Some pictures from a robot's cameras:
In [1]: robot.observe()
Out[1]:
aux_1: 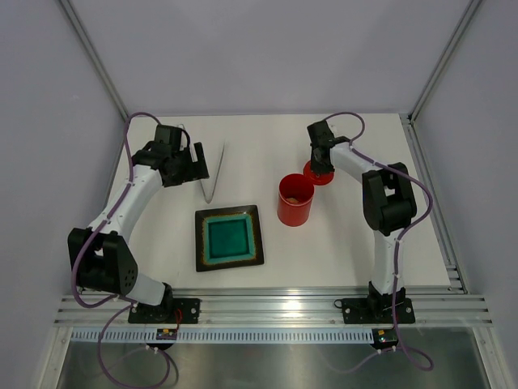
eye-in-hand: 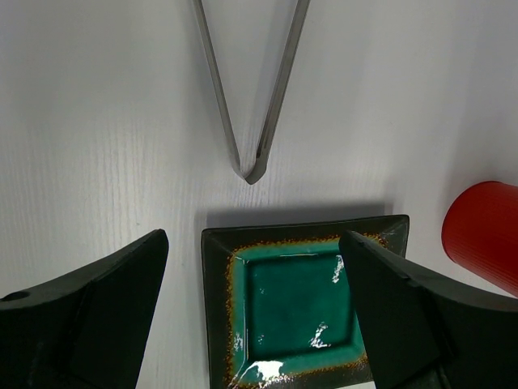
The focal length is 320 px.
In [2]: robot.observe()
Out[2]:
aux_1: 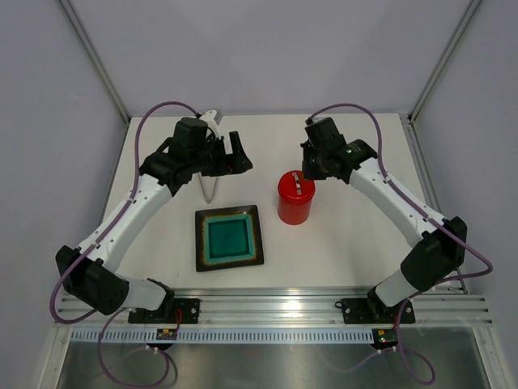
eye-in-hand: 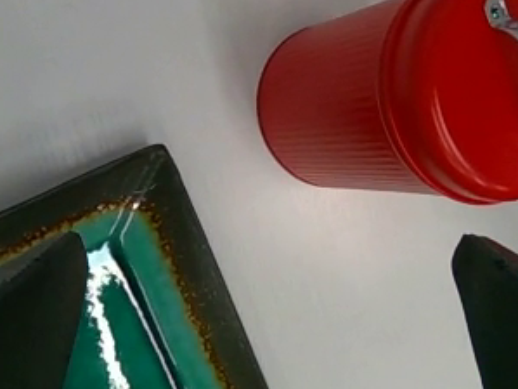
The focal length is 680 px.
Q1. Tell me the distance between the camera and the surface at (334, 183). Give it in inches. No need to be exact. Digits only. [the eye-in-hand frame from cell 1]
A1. 12

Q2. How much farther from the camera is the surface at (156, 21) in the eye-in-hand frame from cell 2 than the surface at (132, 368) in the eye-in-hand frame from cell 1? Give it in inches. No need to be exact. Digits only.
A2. 11

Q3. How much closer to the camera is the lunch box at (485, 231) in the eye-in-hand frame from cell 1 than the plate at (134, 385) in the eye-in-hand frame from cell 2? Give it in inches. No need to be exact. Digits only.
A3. 3

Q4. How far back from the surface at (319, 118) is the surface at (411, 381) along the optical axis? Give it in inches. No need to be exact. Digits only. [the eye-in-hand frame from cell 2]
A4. 5

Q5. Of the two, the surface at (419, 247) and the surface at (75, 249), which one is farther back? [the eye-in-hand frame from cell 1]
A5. surface at (419, 247)

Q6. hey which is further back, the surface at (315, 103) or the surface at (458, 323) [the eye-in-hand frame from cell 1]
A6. surface at (315, 103)

